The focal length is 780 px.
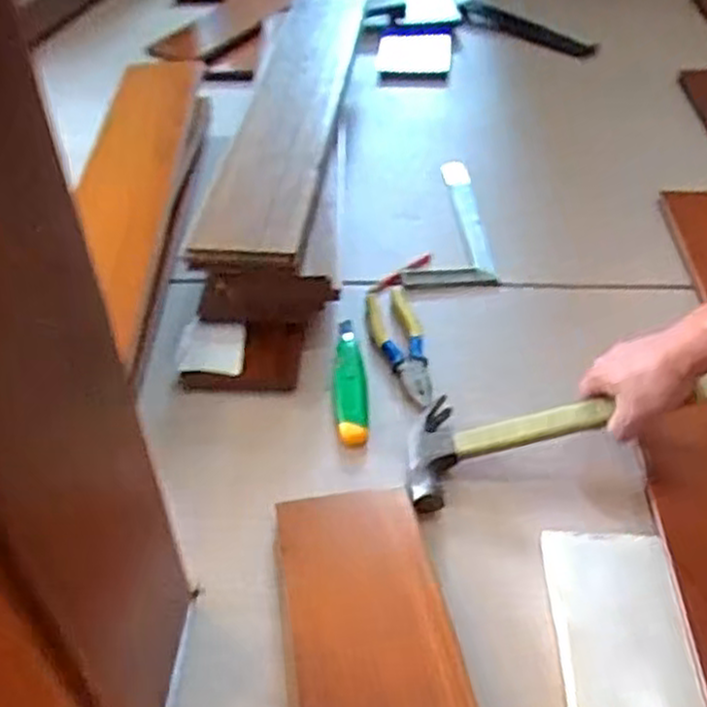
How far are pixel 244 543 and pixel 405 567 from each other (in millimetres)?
153

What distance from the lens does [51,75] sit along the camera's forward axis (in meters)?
1.703

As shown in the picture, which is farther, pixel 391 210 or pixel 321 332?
pixel 391 210

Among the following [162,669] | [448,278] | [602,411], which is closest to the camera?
[162,669]

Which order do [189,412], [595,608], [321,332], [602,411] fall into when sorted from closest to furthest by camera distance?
[595,608] < [602,411] < [189,412] < [321,332]

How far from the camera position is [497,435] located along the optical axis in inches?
29.78

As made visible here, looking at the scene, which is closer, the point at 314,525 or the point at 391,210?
the point at 314,525

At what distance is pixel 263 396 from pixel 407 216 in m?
0.406

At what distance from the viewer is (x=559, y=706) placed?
0.610m

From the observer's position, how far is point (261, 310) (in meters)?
0.908

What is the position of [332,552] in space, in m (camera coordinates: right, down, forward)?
(-0.019, 0.176, 0.686)

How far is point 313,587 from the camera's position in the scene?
2.145ft

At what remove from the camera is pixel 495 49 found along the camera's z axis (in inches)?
61.80

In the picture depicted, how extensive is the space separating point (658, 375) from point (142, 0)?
4.551ft

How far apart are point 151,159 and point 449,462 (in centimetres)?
60.7

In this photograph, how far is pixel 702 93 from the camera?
5.267 feet

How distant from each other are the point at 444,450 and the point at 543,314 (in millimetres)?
386

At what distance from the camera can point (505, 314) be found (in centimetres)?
105.1

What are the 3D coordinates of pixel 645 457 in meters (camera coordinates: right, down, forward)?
(0.290, 0.104, 0.783)

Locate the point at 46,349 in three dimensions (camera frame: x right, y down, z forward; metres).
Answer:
(-0.225, -0.003, 0.566)

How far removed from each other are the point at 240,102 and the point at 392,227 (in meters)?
0.452

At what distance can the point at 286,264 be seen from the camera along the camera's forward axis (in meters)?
0.844

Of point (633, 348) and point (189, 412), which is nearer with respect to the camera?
point (633, 348)
